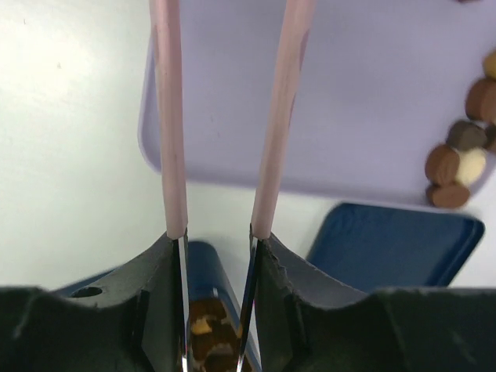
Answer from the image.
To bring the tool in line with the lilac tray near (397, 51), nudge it right.
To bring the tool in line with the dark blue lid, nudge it right.
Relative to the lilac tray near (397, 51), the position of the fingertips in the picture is lower.
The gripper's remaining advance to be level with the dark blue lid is 8.5 centimeters.
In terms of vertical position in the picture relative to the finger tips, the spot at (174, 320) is further down.
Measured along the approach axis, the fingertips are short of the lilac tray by 14.0 centimeters.
